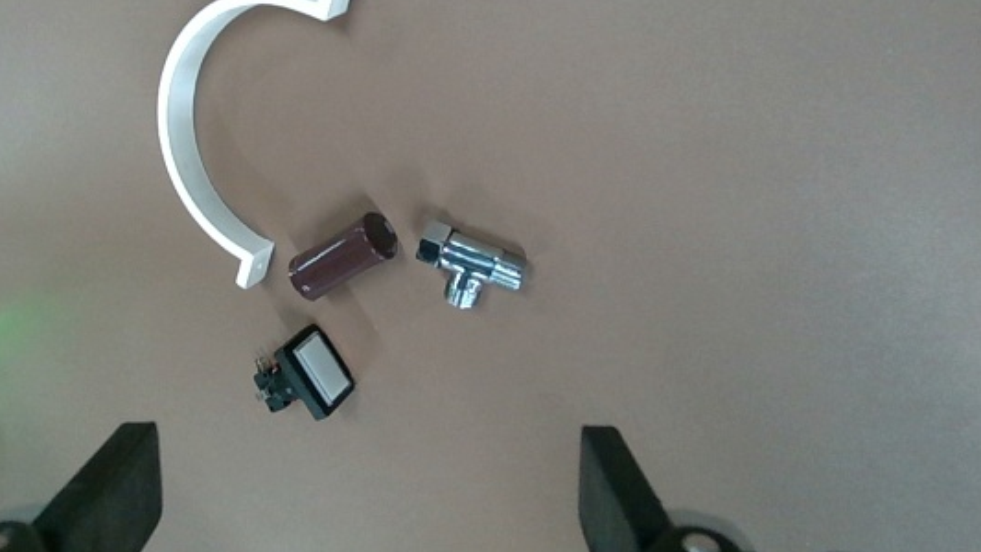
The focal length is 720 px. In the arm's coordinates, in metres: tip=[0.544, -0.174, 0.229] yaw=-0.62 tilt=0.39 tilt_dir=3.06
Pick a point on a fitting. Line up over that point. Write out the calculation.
Fitting: pixel (472, 262)
Spot straight below the gripper: (540, 193)
Error right in the image ~ -0.033 m
Error up in the image ~ -0.036 m
Image right, in the arm's axes = (cos(yaw), sin(yaw)) = (cos(-0.62), sin(-0.62)) = (0.814, -0.581)
Image up, in the arm's axes = (-sin(yaw), cos(yaw)) = (0.581, 0.814)
Move = error right * image right + error up * image up = -0.033 * (0.814, -0.581) + (-0.036) * (0.581, 0.814) = (-0.048, -0.010) m
Goal = tip + move = (0.544, -0.174) + (-0.048, -0.010) = (0.496, -0.184) m
Length of the move = sqrt((-0.048)**2 + (-0.010)**2) = 0.049 m
Lined up before the move (within 0.02 m)? 0.049 >= 0.02, so no
